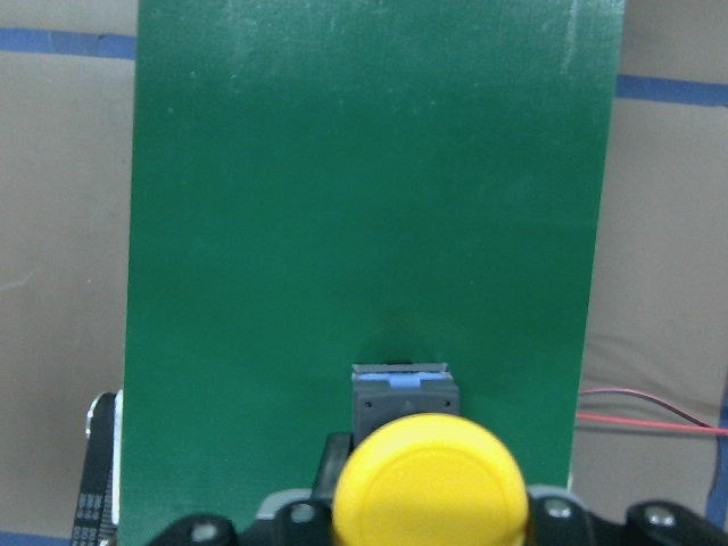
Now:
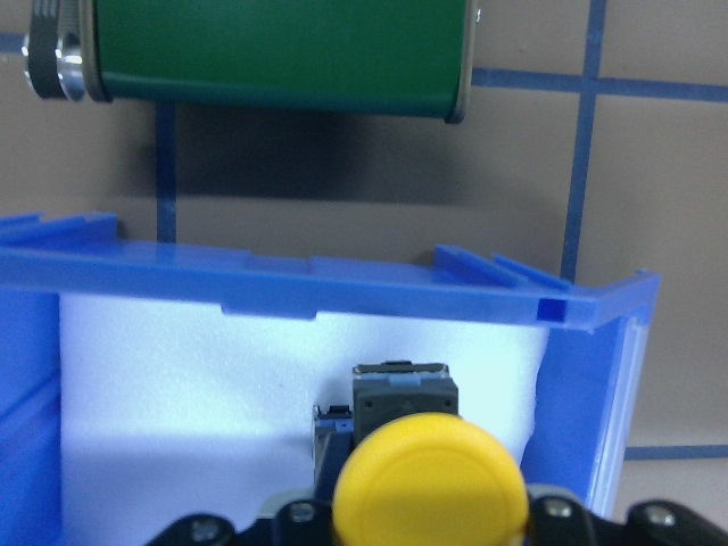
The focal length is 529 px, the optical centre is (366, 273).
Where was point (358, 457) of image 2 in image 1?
moved
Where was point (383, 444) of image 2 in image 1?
moved
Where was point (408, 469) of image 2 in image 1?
moved
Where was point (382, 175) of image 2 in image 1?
out of view
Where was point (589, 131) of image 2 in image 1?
out of view
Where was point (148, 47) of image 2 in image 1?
out of view
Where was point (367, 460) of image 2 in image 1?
moved
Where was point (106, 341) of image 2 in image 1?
out of view
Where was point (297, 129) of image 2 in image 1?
out of view
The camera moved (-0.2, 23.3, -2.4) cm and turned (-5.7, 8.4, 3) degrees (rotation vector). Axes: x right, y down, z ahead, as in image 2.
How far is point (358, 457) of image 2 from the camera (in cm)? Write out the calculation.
Same point in image 1: it moved, so can't triangulate
Estimated depth: about 12.1 cm
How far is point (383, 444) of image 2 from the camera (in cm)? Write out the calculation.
Same point in image 1: it moved, so can't triangulate
Estimated depth: about 12.0 cm
